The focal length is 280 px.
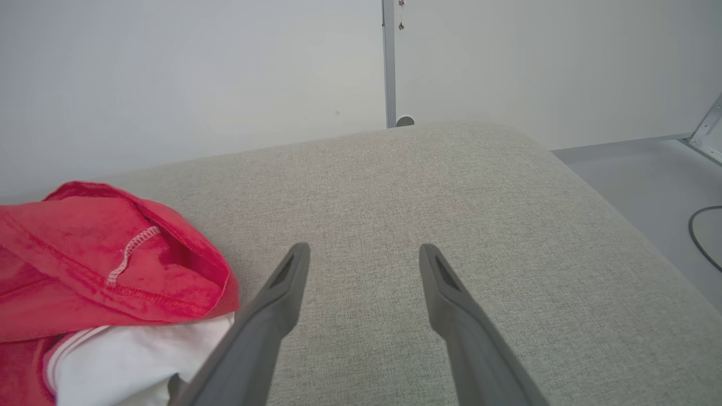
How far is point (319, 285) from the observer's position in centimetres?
20.7

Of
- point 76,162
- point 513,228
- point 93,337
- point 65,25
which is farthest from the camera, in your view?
point 76,162

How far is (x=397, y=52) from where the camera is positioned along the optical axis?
532 mm

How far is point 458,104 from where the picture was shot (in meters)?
0.621

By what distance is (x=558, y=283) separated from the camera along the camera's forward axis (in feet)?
0.663

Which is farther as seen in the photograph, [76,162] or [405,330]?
[76,162]

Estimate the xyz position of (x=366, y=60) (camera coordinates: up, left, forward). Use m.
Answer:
(0.262, -0.013, 0.512)

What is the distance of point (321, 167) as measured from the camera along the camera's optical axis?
0.324m

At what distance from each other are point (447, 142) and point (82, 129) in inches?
25.11

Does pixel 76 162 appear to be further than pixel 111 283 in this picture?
Yes

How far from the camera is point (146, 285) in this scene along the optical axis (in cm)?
16.8

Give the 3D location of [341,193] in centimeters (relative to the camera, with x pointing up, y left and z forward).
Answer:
(0.9, 1.8, 28.4)

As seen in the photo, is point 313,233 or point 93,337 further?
point 313,233

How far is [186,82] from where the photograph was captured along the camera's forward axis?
480 mm

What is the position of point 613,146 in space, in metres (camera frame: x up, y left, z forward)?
(0.175, -0.796, 0.844)

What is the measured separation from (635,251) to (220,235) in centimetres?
35.2

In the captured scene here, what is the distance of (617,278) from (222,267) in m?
0.285

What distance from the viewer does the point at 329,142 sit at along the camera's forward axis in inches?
15.05

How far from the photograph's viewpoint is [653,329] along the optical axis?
0.568ft

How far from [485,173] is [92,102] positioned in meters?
0.643

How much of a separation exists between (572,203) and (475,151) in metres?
0.117

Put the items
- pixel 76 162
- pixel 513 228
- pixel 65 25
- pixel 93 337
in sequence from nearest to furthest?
pixel 93 337, pixel 513 228, pixel 65 25, pixel 76 162

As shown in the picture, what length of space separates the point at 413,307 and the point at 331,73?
1.504 feet
